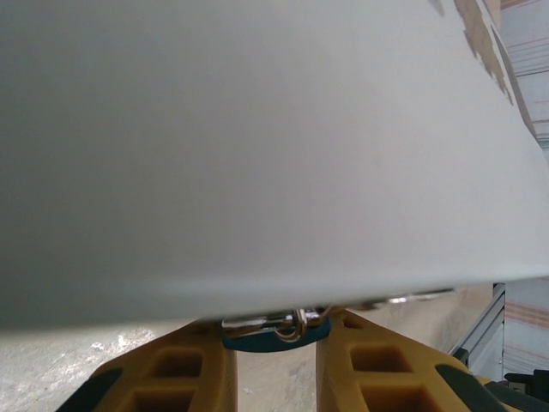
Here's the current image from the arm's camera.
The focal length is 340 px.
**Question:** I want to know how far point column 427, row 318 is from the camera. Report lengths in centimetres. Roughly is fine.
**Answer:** roughly 38 centimetres

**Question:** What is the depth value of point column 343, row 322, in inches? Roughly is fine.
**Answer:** roughly 3 inches

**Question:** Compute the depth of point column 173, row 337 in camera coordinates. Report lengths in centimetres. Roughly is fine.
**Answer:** roughly 8 centimetres

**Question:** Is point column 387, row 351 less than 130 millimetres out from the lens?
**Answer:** yes

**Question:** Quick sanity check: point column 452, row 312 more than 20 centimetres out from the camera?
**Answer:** yes

